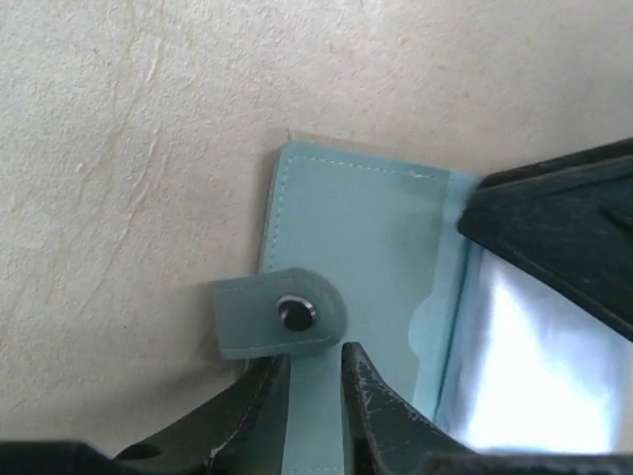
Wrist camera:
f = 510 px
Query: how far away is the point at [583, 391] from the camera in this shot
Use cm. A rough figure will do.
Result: 19cm
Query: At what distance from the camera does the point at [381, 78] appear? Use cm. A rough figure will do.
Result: 16cm
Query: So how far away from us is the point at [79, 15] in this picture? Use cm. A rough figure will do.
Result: 12cm
